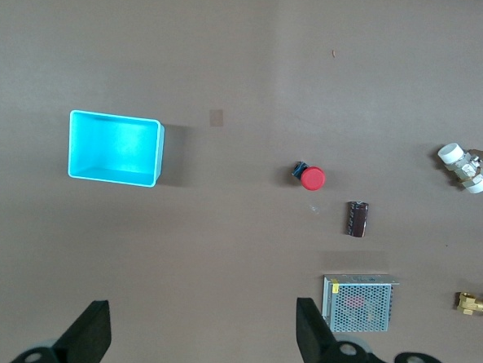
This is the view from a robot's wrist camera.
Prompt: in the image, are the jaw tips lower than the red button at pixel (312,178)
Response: Yes.

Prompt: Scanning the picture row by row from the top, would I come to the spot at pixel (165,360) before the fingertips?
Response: No.

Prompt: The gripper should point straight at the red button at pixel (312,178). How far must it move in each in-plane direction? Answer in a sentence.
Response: In the plane perpendicular to the gripper's axis, the tool must move to align with the red button at pixel (312,178) by 149 mm right and 46 mm up.

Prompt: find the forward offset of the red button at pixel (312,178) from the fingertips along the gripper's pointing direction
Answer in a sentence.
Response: Depth-wise, along the approach, the red button at pixel (312,178) lies in front of the fingers by 345 mm.

